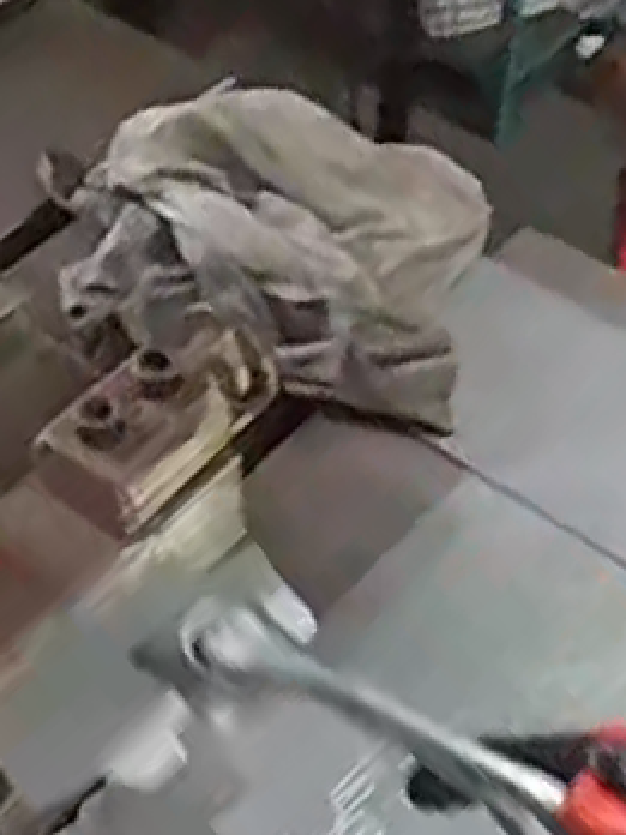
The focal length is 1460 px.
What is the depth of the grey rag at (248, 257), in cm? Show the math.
Edges: (37, 159), (474, 260)
Actual size ≈ 24.2 cm
Apparent size = √((474 - 37)² + (260 - 159)²) = 449 px
Depth = focal length · actual size / apparent size = 1460 · 24.2 / 449 = 78.7 cm
